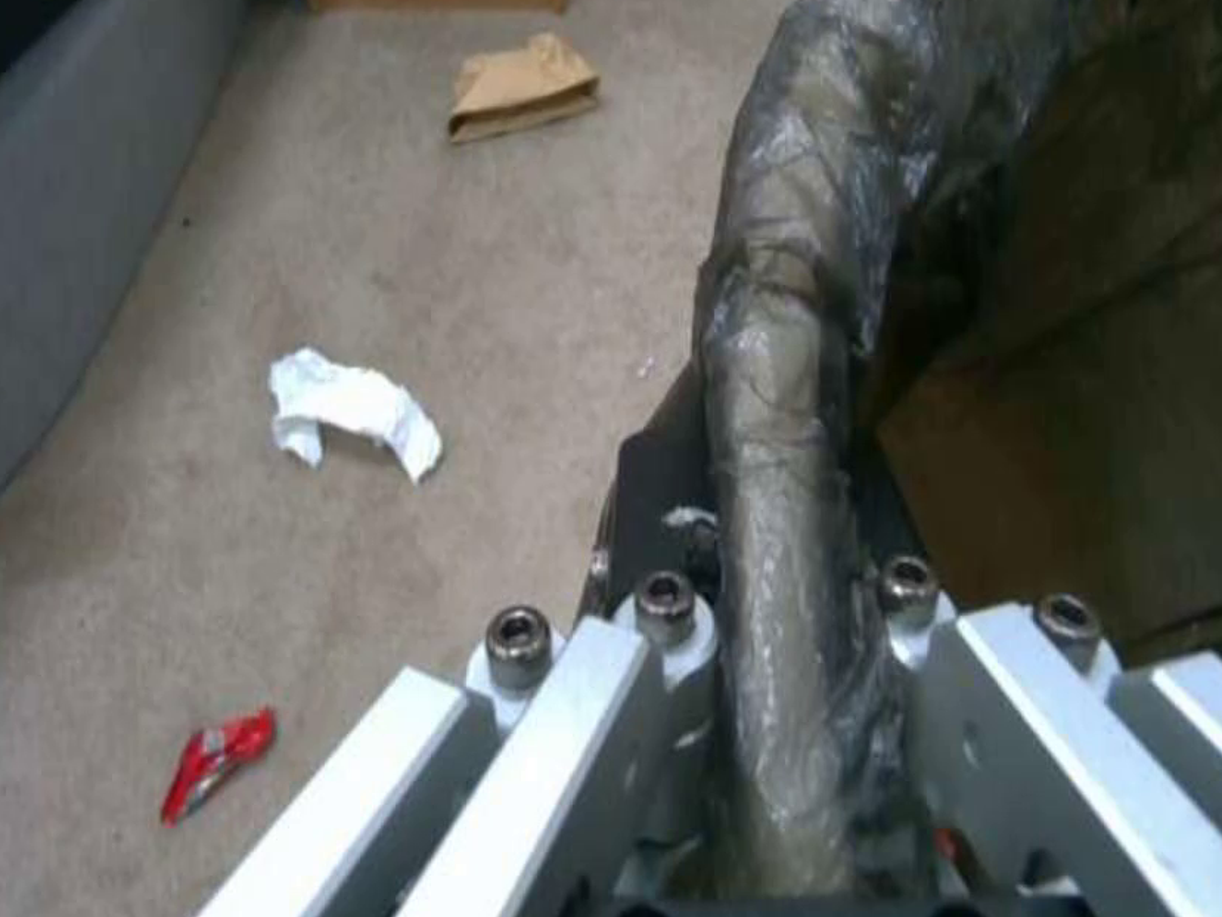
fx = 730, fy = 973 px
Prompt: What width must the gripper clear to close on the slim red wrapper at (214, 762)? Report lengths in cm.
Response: approximately 3.4 cm

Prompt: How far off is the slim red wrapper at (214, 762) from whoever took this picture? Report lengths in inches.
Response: approximately 19.5 in

